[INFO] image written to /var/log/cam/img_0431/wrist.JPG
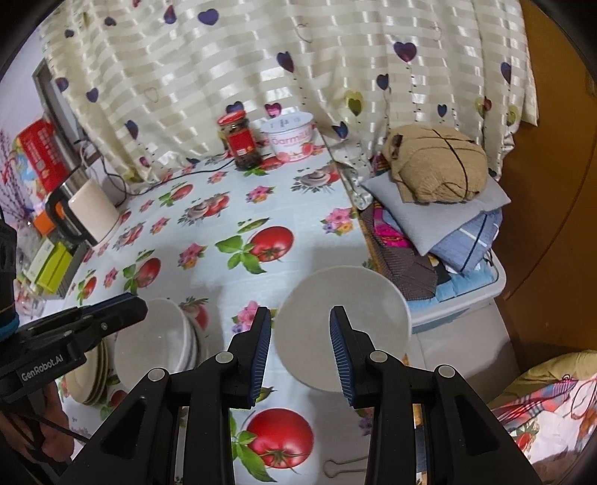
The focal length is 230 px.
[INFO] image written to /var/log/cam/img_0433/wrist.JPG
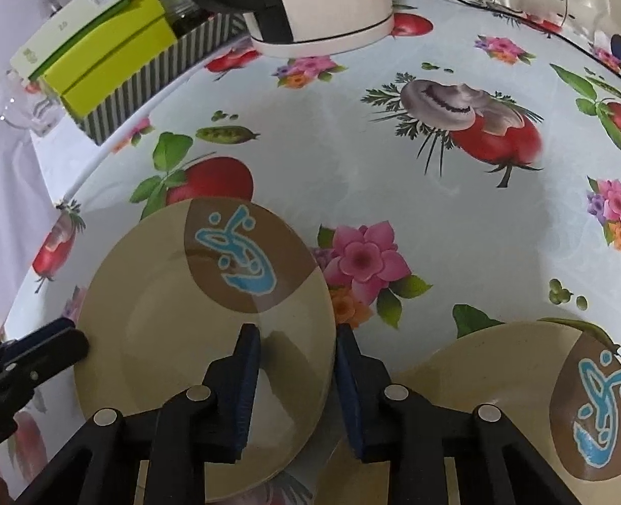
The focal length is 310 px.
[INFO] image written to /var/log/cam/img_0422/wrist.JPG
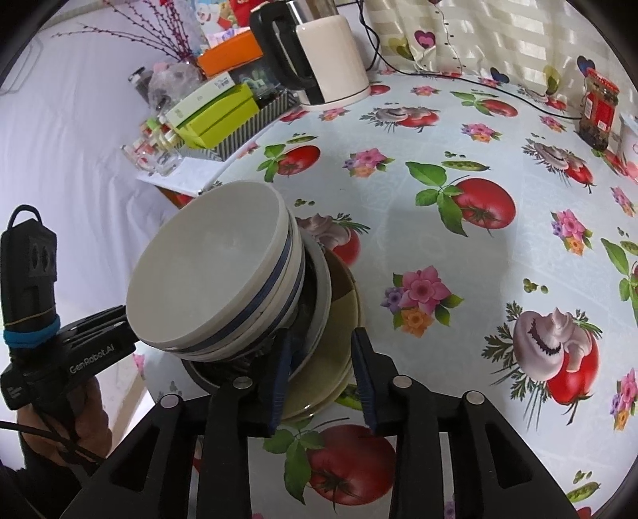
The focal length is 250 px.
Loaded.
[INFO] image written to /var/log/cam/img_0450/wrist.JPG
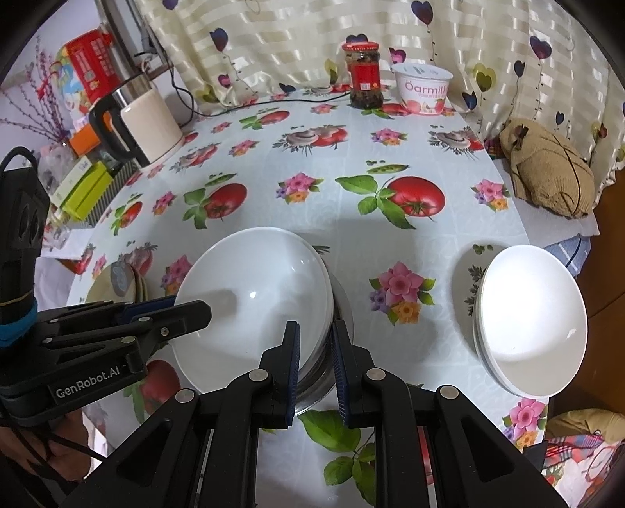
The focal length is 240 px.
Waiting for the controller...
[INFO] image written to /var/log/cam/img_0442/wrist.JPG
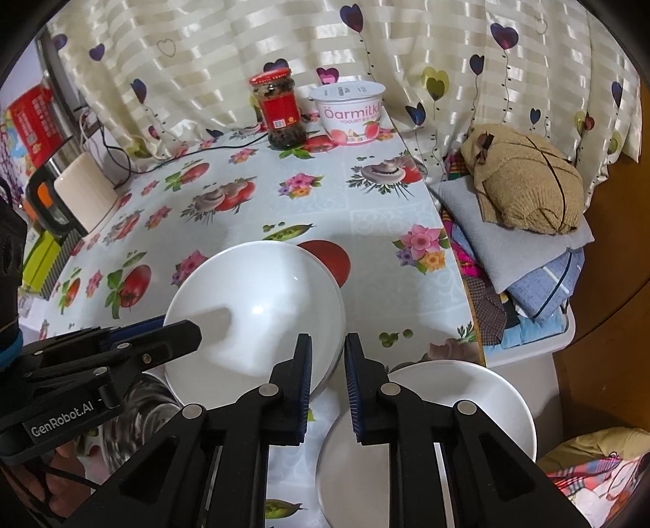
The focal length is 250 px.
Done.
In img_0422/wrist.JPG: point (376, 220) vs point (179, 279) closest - point (179, 279)
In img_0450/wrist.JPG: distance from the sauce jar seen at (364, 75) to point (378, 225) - 30.2 centimeters
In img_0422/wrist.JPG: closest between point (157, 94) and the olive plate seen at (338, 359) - the olive plate seen at (338, 359)
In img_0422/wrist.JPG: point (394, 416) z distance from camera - 6.4 centimeters
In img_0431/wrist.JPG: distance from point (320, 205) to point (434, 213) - 32.0 centimeters
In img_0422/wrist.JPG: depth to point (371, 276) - 19.7 centimeters
